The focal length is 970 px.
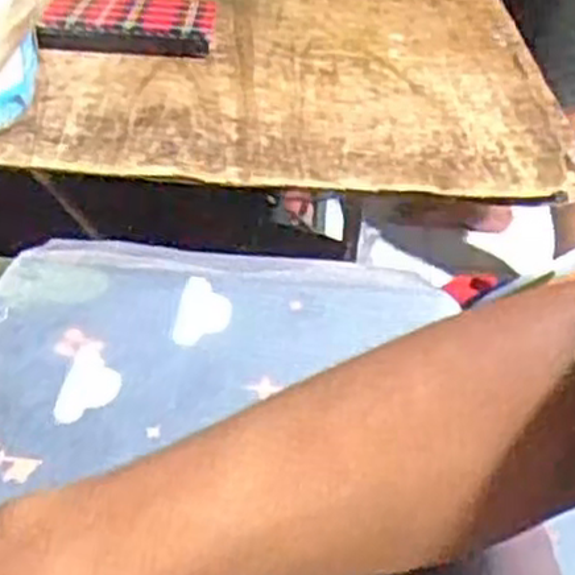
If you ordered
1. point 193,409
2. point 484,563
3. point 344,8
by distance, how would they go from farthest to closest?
point 344,8 > point 193,409 > point 484,563

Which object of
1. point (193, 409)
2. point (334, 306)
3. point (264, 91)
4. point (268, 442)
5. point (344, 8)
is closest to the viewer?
point (268, 442)

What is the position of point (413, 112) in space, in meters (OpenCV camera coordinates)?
(0.103, -0.142, 0.778)

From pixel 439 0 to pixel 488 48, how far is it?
0.14 meters

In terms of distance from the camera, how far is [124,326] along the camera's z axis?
481 millimetres

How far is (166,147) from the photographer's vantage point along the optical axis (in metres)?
0.69

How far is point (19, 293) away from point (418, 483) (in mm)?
247

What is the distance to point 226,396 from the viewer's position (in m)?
0.44

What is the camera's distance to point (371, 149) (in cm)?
71.3

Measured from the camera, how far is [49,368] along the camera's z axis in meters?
0.45

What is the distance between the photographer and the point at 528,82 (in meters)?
0.86

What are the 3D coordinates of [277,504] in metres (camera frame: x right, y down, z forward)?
(-0.003, 0.068, 0.316)

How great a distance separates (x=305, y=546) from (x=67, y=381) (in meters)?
0.17

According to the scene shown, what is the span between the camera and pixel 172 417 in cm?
43.2

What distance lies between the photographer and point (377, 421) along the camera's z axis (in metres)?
0.33

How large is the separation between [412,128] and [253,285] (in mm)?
287

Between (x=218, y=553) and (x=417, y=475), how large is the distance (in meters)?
0.07

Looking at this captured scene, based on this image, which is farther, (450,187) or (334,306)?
(450,187)

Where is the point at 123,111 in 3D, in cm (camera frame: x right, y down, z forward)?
(-12.4, -13.3, 72.0)

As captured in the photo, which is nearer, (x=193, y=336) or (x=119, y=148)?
(x=193, y=336)

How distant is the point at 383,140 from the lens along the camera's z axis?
0.73m

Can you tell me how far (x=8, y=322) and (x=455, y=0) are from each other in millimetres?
740
